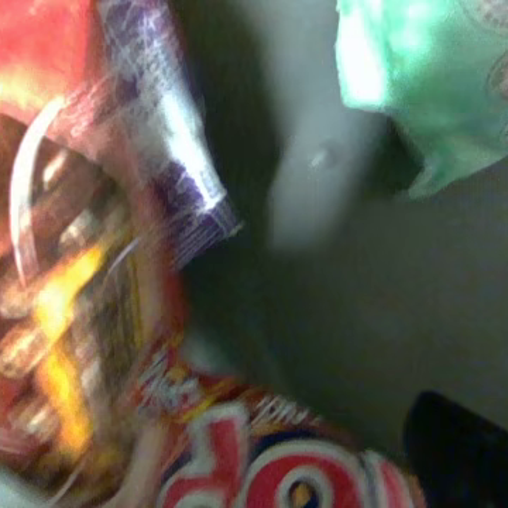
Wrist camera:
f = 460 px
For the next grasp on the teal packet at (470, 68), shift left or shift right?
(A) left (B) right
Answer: B
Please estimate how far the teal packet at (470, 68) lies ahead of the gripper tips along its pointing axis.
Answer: 9 millimetres
